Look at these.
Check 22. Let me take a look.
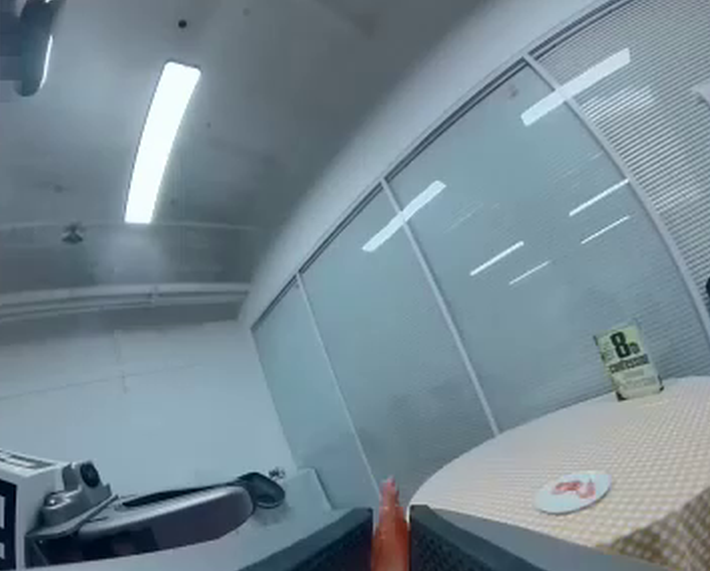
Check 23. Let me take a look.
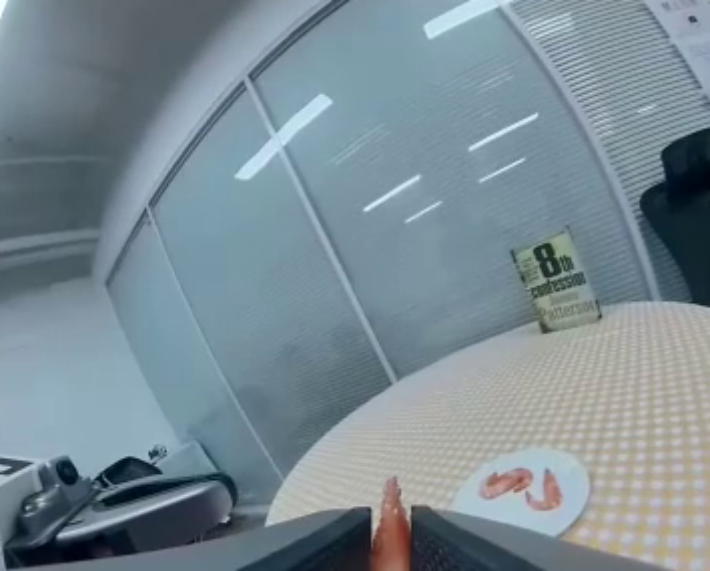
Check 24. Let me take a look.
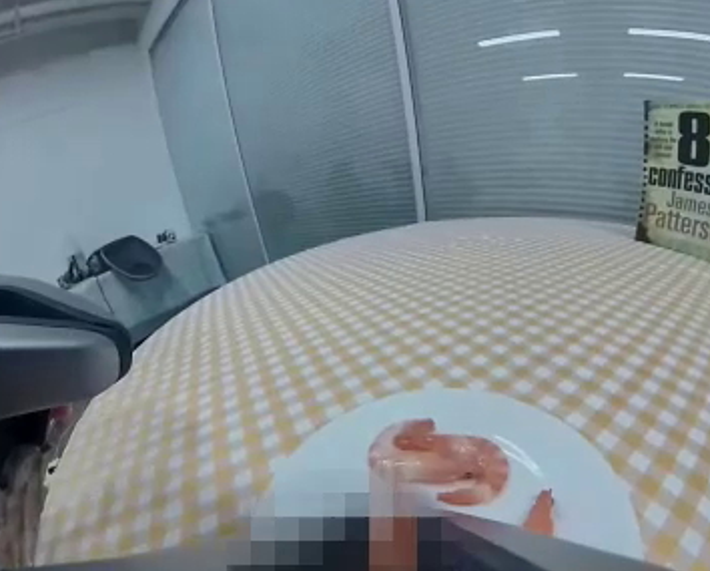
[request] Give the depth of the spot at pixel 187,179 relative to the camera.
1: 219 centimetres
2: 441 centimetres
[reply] 1
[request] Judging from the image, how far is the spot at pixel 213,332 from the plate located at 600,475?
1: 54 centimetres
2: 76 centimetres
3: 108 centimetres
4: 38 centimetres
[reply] 4
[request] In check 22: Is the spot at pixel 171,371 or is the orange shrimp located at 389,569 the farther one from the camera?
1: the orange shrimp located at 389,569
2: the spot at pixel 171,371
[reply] 2
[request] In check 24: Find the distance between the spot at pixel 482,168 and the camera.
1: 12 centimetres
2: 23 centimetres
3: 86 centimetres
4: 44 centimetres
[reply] 3
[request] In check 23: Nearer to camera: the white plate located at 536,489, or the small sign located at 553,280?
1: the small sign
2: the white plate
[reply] 2
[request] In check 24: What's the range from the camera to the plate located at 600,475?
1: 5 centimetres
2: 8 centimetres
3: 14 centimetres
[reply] 2
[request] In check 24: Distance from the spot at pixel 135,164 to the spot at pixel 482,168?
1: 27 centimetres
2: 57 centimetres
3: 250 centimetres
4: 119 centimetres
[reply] 3
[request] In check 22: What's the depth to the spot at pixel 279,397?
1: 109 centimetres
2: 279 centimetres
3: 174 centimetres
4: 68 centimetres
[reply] 2
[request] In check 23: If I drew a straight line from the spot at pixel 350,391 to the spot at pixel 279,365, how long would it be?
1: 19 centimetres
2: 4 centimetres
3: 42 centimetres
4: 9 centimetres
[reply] 3
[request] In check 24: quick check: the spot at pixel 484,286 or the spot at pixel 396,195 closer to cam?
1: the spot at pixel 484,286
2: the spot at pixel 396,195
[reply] 1
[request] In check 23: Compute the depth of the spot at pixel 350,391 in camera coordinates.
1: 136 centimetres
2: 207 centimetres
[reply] 1
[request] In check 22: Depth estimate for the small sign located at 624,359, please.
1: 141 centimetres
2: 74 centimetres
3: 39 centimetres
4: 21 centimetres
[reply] 2
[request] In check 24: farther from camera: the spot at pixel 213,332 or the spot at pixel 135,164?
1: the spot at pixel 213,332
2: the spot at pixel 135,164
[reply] 2
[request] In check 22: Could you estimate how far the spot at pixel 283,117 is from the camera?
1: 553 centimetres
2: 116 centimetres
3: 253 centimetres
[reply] 3
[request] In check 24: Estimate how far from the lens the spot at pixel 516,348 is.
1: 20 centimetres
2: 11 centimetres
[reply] 1
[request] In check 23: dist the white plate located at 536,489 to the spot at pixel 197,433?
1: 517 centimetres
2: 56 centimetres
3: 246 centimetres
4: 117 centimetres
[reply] 3
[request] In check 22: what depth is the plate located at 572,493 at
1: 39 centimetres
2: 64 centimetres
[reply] 1
